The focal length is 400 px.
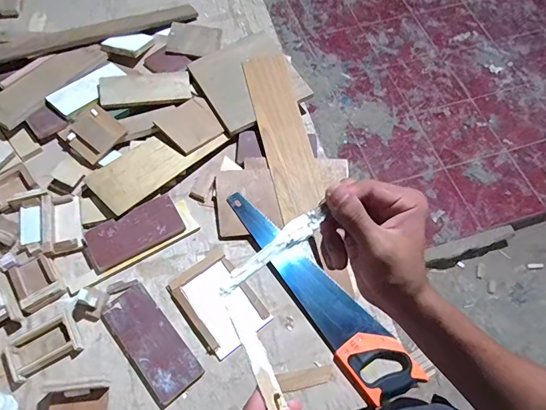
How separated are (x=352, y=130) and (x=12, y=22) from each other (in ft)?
4.189

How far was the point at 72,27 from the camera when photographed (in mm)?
1129

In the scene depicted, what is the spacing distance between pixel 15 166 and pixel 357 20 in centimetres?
181.8

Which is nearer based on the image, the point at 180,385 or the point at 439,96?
the point at 180,385

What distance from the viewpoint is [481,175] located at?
5.408 ft

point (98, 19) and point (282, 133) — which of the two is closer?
point (282, 133)

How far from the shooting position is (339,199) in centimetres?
29.3

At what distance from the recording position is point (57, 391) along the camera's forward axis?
0.690 metres

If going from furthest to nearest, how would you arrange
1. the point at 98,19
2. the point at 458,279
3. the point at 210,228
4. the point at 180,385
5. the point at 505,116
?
1. the point at 505,116
2. the point at 458,279
3. the point at 98,19
4. the point at 210,228
5. the point at 180,385

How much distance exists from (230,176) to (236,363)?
0.403 m

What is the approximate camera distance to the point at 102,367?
747 mm

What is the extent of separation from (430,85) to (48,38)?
1576 mm

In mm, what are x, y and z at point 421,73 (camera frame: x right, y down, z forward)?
(715, -635, 1916)

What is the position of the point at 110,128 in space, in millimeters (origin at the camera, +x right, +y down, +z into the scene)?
(-384, -182, 939)

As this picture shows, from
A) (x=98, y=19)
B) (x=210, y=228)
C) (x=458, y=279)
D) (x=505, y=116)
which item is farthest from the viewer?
(x=505, y=116)

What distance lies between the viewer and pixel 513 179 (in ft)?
5.407

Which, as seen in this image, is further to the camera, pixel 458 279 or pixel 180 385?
pixel 458 279

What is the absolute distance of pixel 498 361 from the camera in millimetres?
337

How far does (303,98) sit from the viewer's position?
98.3 centimetres

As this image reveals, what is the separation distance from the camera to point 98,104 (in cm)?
96.9

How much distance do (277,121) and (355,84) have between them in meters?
1.076

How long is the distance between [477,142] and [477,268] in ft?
1.818

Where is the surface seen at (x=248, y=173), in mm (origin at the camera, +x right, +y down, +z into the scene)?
(-56, -73, 913)
